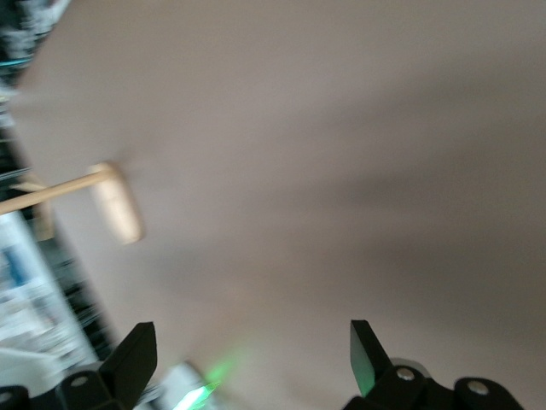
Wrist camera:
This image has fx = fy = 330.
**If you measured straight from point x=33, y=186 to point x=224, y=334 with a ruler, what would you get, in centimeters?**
About 56.1 cm.

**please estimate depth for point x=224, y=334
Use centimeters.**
About 76.1 cm.

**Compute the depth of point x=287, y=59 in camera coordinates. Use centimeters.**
About 37.6 cm.

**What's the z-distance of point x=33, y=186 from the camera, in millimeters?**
About 761 mm.

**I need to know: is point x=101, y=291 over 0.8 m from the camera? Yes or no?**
Yes.

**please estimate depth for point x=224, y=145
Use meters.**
About 0.502 m.

